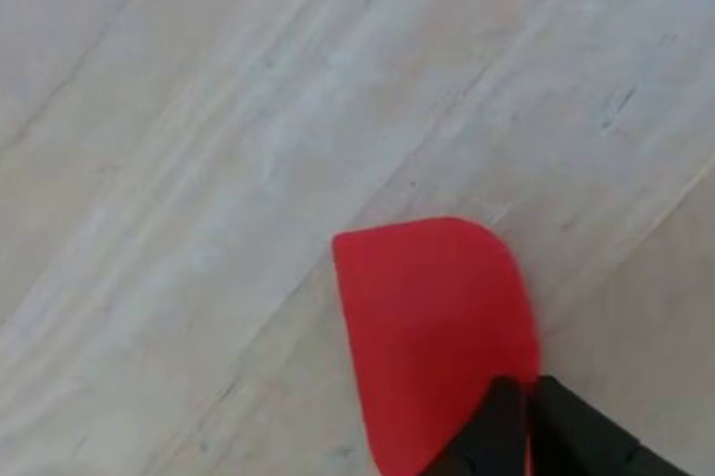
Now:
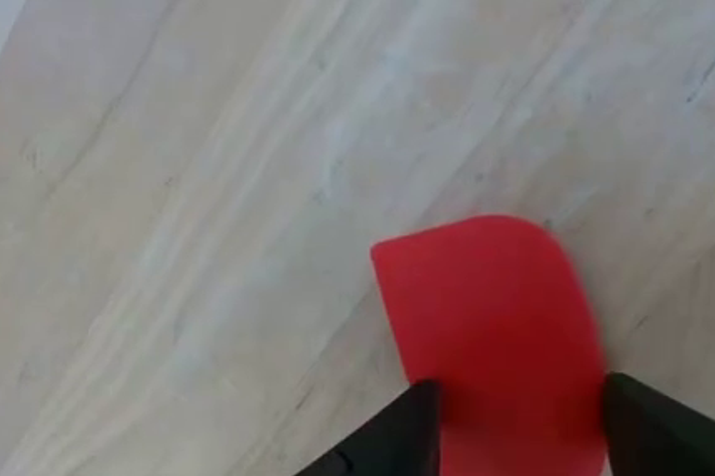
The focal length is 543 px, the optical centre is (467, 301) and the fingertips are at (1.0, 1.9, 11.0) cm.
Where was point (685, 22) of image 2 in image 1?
[605, 55]
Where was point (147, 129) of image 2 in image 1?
[91, 115]
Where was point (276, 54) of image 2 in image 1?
[226, 52]
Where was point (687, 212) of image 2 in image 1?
[604, 227]
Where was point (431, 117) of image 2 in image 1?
[369, 124]
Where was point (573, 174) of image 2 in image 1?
[501, 185]
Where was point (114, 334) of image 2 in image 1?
[41, 314]
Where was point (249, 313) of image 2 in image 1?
[182, 300]
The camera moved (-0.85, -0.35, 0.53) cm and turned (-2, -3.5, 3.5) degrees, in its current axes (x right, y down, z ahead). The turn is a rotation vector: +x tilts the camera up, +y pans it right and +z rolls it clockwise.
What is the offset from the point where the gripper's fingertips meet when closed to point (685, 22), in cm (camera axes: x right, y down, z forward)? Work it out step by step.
Match in image 1: (605, 55)
Lens distortion: small
Without the rotation = (605, 55) rotated by (2, 3.5, -3.5) degrees = (627, 18)
Parallax in x = 627 - 685 = -58 px
Pixels from centre = 627 - 467 = 160 px
Depth = (focal length × move right - pixels from centre × move ahead) / parallax = (543 × (-0.85) - 160 × 0.53) / (-58) = (-461.55 - 84.8) / (-58) = -546.35 / (-58) = 9.4 cm
Right of the camera = (x - centre x) × depth / focal length = (685 - 467) × 9.4 / 543 = 3.8 cm
Down from the camera = (y - centre y) × depth / focal length = (22 - 301) × 9.4 / 543 = -4.8 cm
Offset = (right, down, depth) - fingertips = (3.8, -4.8, 9.4) - (1.0, 1.9, 11.0) = (2.8, -6.7, -1.6) cm
Between the fingers? no
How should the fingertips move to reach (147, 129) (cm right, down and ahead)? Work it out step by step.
Match in image 1: (91, 115)
Lens distortion: small
Without the rotation = (91, 115) rotated by (2, 3.5, -3.5) degrees = (123, 123)
Parallax in x = 123 - 147 = -24 px
Pixels from centre = 123 - 467 = -344 px
Depth = (focal length × move right - pixels from centre × move ahead) / parallax = (543 × (-0.85) - (-344) × 0.53) / (-24) = (-461.55 - (-182.32)) / (-24) = -279.23 / (-24) = 11.6 cm
Right of the camera = (x - centre x) × depth / focal length = (147 - 467) × 11.6 / 543 = -6.8 cm
Down from the camera = (y - centre y) × depth / focal length = (129 - 301) × 11.6 / 543 = -3.7 cm
Offset = (right, down, depth) - fingertips = (-6.8, -3.7, 11.6) - (1.0, 1.9, 11.0) = (-7.8, -5.6, 0.6) cm
Between the fingers? no
